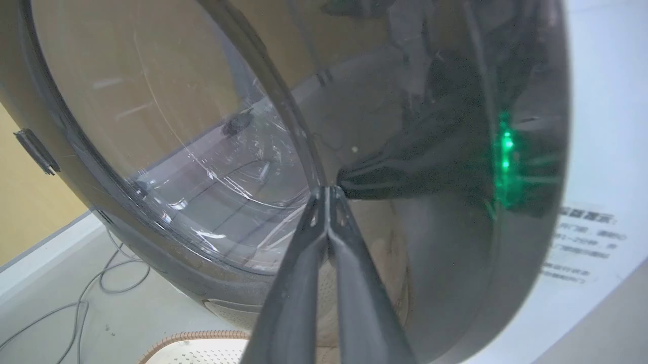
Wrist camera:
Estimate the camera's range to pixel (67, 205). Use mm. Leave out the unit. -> 784
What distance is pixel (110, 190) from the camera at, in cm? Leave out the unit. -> 31.0
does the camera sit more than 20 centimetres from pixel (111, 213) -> Yes.
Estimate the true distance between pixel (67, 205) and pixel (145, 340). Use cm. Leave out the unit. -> 58.0
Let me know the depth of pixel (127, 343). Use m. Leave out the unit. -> 0.540
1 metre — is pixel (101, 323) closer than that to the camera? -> Yes.
